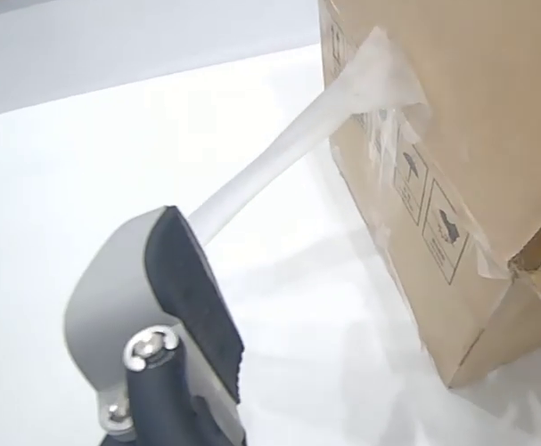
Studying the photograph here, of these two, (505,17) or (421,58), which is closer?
(505,17)

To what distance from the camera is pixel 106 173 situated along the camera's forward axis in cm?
43.8

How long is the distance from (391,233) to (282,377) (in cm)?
12.2

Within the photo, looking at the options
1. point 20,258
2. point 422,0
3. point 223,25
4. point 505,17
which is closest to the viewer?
point 505,17

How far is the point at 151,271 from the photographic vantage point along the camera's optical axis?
0.333 ft

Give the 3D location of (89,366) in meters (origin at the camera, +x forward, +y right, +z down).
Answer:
(0.099, -0.036, 0.029)

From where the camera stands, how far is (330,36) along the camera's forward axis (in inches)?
11.22

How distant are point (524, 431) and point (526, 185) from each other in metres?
0.200

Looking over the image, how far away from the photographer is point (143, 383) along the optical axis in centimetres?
8.7

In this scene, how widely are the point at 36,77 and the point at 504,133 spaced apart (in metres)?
1.884

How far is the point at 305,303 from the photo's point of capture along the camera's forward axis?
0.322 metres

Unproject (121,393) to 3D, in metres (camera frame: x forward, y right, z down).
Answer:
(0.098, -0.030, 0.035)

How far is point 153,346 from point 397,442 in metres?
0.221

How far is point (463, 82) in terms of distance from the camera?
0.477 feet

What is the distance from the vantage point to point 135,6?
1.944m

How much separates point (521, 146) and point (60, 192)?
1.328 feet

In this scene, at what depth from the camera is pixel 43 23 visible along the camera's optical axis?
6.341 ft

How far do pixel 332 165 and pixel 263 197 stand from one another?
7.0cm

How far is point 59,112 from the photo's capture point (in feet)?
1.633

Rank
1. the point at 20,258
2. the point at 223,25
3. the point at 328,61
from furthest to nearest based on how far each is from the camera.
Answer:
the point at 223,25 > the point at 20,258 > the point at 328,61

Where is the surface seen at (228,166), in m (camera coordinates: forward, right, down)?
(0.420, -0.037, -0.053)

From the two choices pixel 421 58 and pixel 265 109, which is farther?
pixel 265 109
